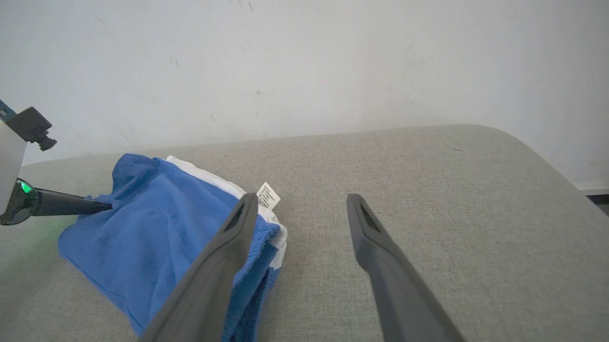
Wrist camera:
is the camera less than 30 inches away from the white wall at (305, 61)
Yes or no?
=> yes
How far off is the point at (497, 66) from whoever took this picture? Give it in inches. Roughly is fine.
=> Somewhere near 16 inches.
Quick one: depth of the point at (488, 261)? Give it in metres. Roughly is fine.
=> I'd say 0.19 metres.
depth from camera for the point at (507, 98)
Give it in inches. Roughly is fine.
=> About 17 inches from the camera.
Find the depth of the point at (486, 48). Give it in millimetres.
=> I'd estimate 393 millimetres.
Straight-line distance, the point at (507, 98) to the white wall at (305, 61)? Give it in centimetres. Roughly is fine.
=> I'd say 40 centimetres.
